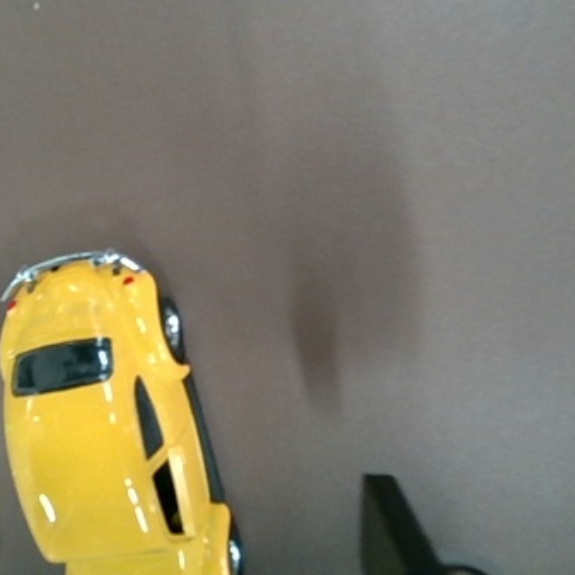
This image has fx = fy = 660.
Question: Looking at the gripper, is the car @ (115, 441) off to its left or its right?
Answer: Looks like left.

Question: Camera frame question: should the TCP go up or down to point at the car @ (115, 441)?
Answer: Up from the camera's view.

